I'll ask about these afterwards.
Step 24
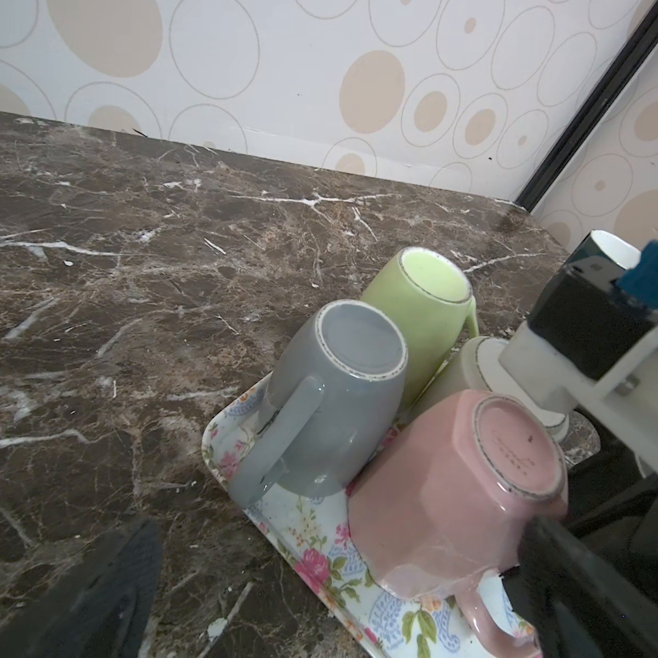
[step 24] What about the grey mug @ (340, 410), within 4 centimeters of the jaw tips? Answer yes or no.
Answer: No
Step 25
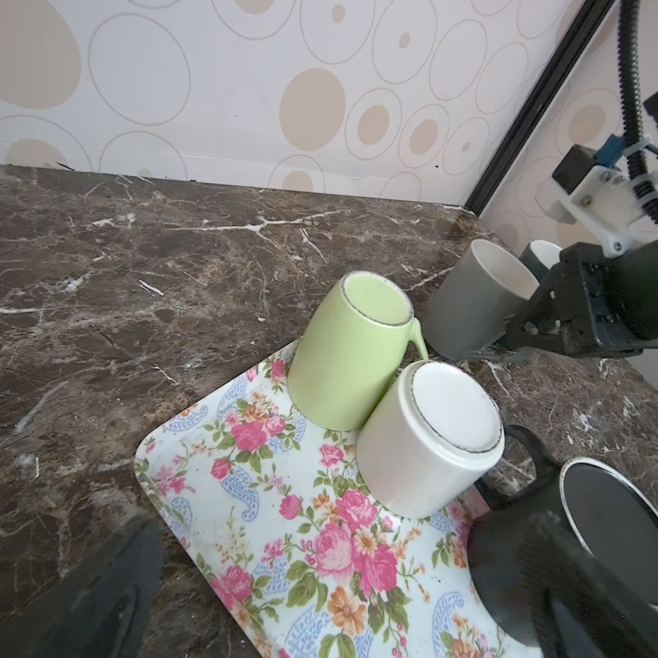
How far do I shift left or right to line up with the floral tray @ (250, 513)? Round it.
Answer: Compared with the fingertips, the floral tray @ (250, 513) sits off to the side by 6 centimeters left.
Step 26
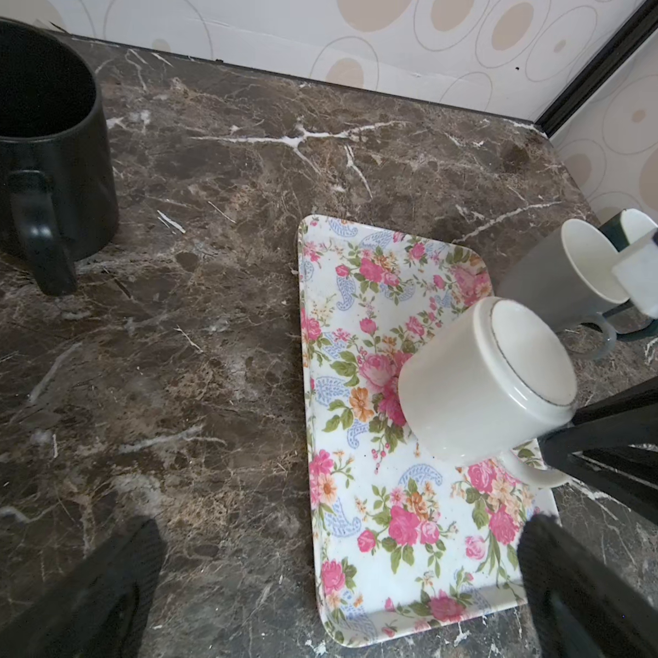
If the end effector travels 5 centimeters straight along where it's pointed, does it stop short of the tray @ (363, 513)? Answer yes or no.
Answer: Yes
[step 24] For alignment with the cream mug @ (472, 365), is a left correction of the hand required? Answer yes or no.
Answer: No
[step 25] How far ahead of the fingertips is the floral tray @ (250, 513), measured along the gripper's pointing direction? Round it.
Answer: Along where the gripper points, the separation between its tips and the floral tray @ (250, 513) is 11 centimeters.
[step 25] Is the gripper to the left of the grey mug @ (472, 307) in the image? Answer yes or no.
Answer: Yes
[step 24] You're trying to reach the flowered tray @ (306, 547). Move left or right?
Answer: To reach the flowered tray @ (306, 547), the hand has to go left.
